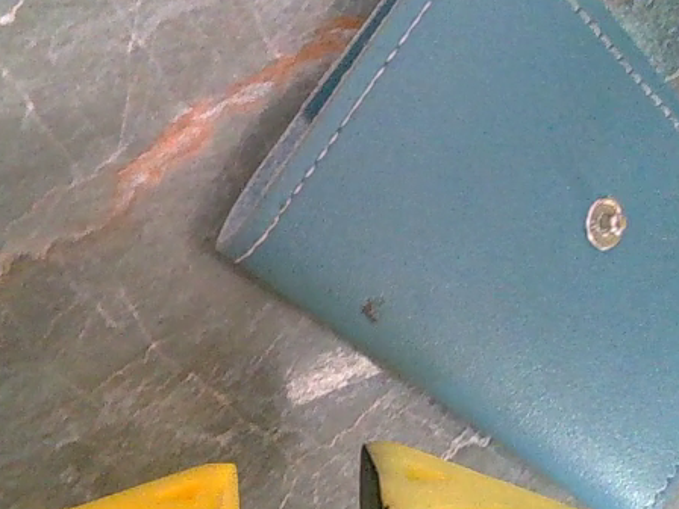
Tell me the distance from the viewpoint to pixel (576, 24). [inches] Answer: 3.9 inches
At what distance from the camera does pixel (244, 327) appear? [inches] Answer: 4.0 inches
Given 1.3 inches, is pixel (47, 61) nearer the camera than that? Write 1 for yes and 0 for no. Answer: 0
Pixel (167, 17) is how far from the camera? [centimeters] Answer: 9.1 centimeters
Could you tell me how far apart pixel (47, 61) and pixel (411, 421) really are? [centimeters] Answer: 9.2 centimeters
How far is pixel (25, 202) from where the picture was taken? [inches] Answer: 3.3 inches
